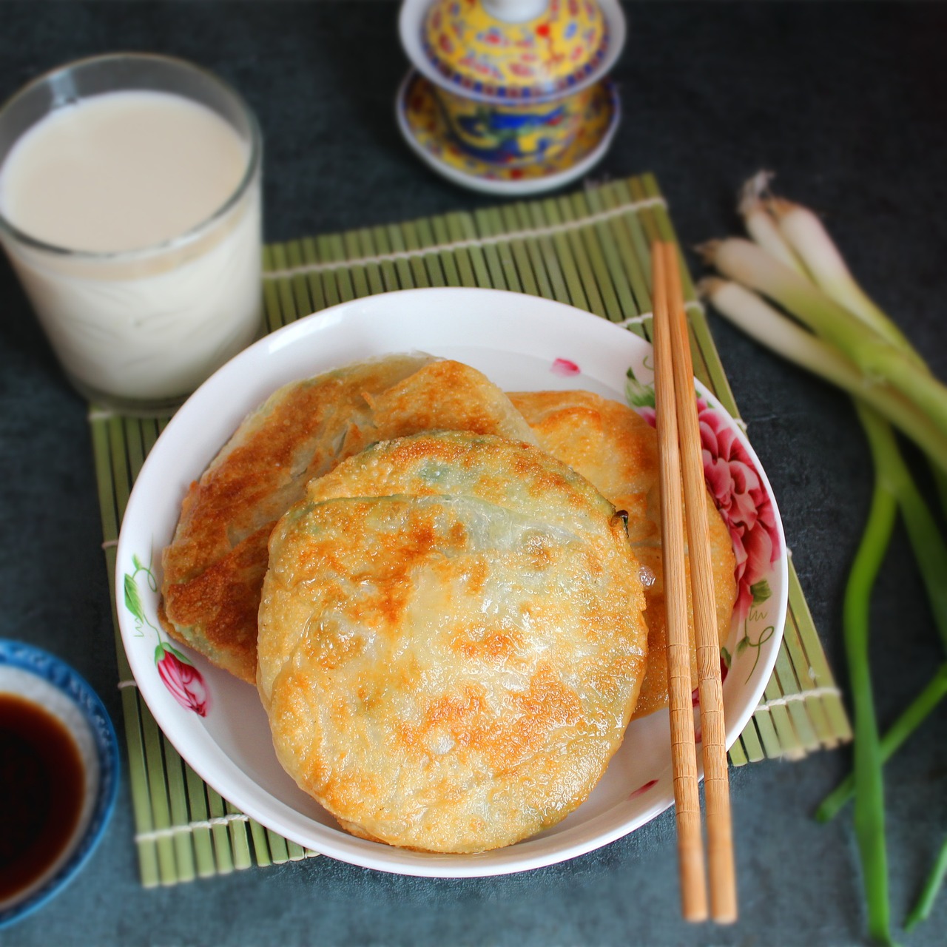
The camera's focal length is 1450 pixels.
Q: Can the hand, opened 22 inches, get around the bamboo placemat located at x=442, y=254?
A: yes
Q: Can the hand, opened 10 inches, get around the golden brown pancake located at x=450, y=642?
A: yes
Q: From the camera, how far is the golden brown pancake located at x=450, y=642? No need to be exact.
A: Its depth is about 41 centimeters.
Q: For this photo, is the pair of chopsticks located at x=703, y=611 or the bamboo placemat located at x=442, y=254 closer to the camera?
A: The pair of chopsticks is the nearer one.
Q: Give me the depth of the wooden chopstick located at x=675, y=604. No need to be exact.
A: Roughly 43 centimeters from the viewpoint.
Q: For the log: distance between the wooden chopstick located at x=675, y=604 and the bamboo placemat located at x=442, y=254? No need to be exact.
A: Looks like 21 centimeters.
